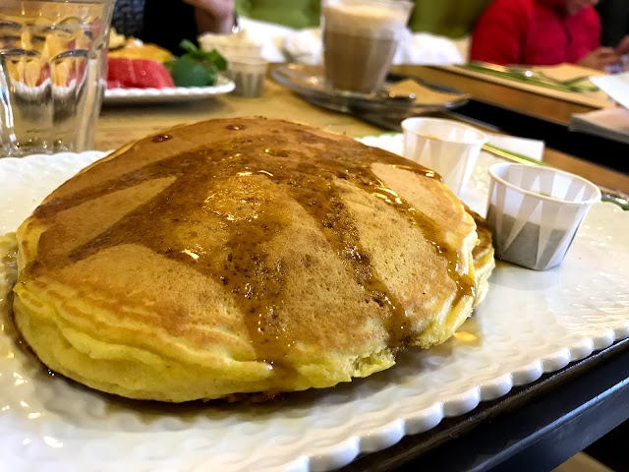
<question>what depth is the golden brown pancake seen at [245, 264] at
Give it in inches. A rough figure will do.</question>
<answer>Roughly 14 inches.</answer>
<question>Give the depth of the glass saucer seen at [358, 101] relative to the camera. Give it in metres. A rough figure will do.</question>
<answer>Roughly 0.64 metres.</answer>
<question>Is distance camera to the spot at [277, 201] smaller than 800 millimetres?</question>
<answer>Yes.</answer>
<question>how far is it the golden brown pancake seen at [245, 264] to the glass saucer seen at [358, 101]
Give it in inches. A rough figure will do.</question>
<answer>Roughly 12 inches.</answer>
